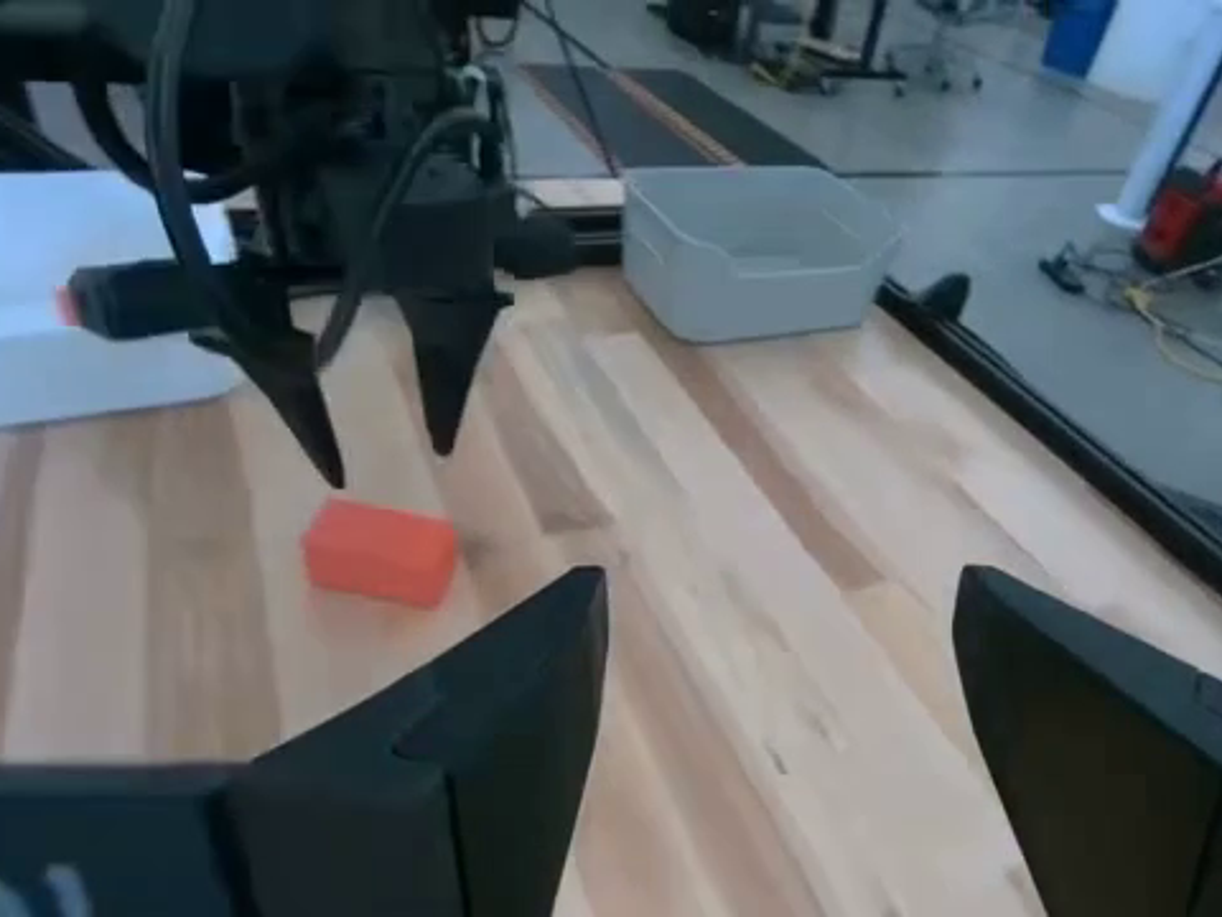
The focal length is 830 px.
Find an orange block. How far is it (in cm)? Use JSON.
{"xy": [378, 551], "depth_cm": 36.7}
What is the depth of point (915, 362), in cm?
64.8
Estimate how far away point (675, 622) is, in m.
0.400
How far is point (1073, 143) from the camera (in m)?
4.495
